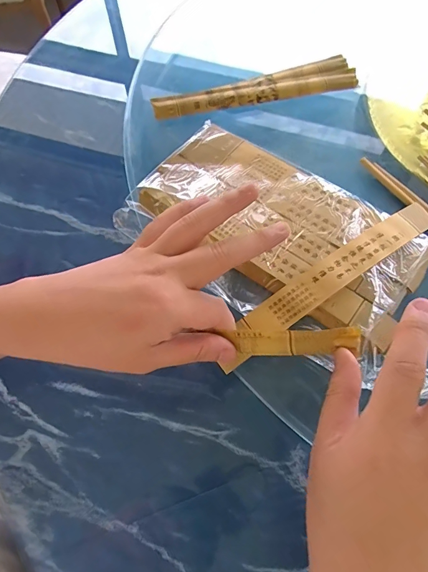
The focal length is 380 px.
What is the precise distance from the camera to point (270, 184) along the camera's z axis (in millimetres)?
387

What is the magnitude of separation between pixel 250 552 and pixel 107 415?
16.0cm

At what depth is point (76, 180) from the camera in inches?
17.74

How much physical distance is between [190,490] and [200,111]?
0.400 m

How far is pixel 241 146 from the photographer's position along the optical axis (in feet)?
1.346

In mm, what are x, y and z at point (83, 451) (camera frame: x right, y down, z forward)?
(-113, 143, 330)

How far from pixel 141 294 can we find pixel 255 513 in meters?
0.210

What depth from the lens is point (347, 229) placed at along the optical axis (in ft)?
1.171

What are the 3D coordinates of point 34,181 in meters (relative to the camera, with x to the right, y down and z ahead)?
(-0.215, -0.125, 0.456)

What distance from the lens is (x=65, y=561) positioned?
0.297 meters

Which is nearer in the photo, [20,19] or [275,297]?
[275,297]

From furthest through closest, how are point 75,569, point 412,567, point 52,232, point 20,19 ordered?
1. point 20,19
2. point 52,232
3. point 75,569
4. point 412,567

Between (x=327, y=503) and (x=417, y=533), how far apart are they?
0.144ft

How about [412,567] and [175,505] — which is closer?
[412,567]

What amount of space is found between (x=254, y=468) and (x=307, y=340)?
0.136 m

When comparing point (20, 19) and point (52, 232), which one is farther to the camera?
point (20, 19)

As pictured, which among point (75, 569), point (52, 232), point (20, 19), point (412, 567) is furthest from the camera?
point (20, 19)

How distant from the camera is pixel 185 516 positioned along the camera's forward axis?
30.9 cm

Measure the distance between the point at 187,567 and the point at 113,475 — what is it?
0.090 metres

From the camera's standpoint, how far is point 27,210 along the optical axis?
44.2 cm

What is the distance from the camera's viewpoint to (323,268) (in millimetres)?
333

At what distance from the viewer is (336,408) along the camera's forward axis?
234mm

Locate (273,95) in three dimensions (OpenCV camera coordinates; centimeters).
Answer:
(7.3, -23.3, 46.4)
